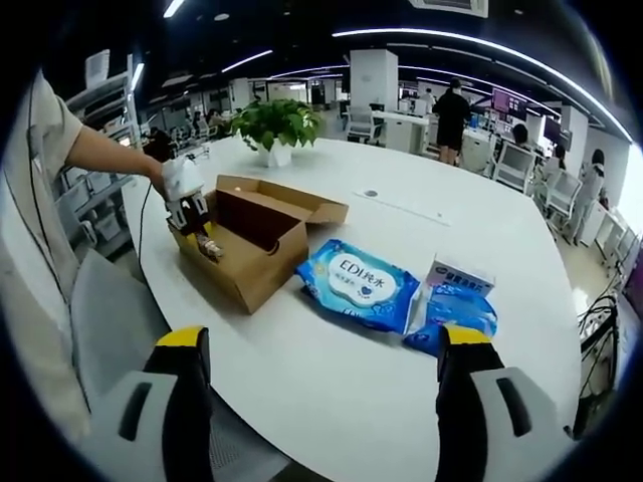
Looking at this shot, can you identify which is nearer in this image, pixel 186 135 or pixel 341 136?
pixel 341 136

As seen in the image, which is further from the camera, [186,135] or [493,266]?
[186,135]

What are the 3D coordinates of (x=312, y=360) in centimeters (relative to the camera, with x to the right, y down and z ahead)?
(-1.3, 16.5, 24.8)

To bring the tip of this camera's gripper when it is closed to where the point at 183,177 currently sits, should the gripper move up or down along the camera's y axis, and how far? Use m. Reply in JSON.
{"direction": "up", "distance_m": 0.162}

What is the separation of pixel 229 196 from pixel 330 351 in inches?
15.37

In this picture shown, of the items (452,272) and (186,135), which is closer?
(452,272)

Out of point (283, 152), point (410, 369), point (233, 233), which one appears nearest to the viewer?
point (410, 369)

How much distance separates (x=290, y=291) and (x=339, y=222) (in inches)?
7.70

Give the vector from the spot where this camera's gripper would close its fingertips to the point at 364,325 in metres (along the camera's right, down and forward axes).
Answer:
(0.050, 0.075, 0.160)

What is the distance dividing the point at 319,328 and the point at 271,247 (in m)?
0.20

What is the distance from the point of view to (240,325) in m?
0.29

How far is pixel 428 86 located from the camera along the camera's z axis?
4.54m

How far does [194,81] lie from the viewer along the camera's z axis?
409.7 centimetres

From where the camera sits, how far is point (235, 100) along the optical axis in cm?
508.1

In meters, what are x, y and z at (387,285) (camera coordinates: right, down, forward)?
(0.098, 0.073, 0.303)

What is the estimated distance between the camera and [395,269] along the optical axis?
1.058ft

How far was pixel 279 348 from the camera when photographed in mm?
263

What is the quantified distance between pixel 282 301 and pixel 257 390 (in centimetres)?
15.1

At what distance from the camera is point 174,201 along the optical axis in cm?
32.6

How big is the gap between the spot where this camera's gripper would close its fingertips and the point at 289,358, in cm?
17.4

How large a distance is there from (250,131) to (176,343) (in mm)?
805

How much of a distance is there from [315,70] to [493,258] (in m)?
6.69

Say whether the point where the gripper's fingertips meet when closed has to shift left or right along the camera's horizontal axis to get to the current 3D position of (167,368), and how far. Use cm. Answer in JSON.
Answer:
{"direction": "left", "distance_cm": 7.6}

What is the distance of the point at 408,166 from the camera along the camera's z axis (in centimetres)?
82.9

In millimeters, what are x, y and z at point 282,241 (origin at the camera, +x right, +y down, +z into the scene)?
(-60, 6, 315)

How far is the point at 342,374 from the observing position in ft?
0.76

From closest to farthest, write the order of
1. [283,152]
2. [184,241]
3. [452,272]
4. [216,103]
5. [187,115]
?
[452,272] < [184,241] < [283,152] < [187,115] < [216,103]
